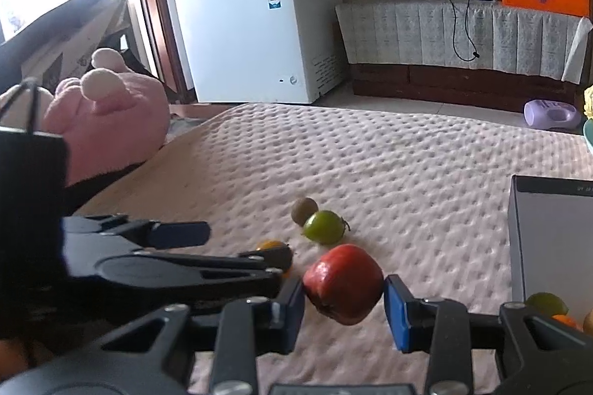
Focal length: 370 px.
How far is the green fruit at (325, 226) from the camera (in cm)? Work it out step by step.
Actual size: about 3.0 cm
Edge pixels: (314, 241), (336, 213)
Apparent size = sqrt((336 - 314)^2 + (241 - 213)^2) = 36 px
Distance from the camera = focal length * actual size / apparent size = 370 * 3.0 / 36 = 30.8 cm
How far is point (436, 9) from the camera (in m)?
1.502
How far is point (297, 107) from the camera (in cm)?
59.8
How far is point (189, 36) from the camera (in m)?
1.898
